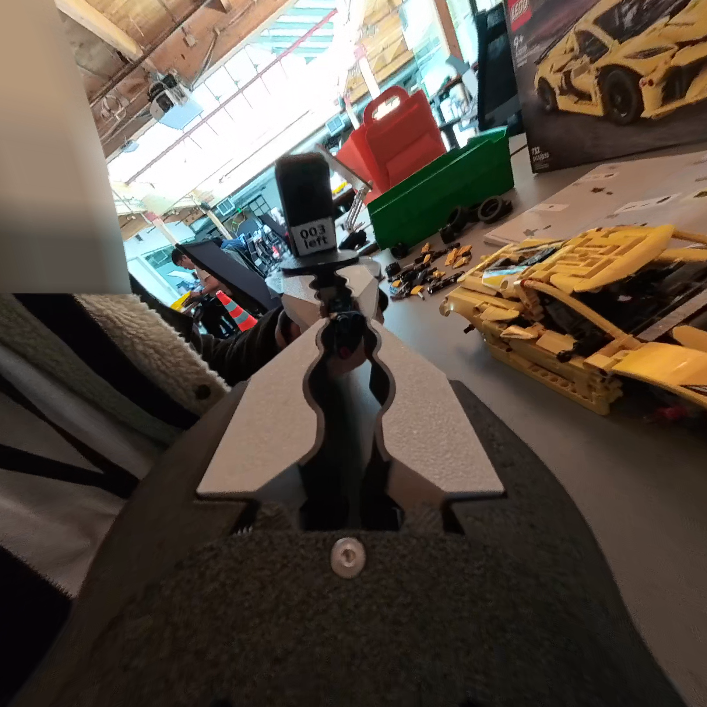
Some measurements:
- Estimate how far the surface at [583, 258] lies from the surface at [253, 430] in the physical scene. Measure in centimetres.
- 22.7 centimetres
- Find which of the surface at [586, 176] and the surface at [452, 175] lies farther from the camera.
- the surface at [452, 175]
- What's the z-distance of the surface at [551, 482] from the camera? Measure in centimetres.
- 6.5 centimetres
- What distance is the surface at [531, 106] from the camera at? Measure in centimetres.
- 49.8 centimetres
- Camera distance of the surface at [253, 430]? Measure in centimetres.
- 7.8 centimetres
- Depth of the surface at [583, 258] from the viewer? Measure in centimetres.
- 19.4 centimetres
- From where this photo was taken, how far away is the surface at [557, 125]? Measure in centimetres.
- 47.9 centimetres
